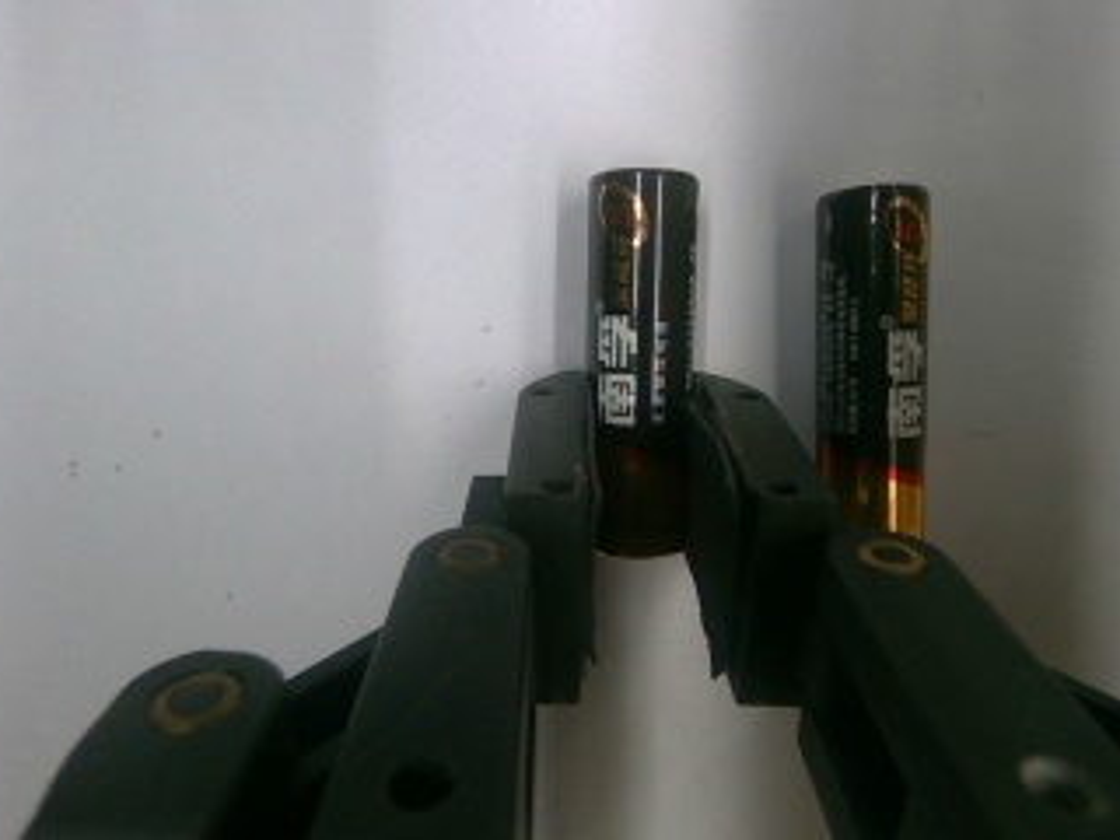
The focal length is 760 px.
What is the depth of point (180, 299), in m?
0.11
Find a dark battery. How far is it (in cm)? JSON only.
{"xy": [869, 218], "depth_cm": 9.4}
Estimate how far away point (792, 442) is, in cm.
7.9
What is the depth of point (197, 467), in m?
0.11
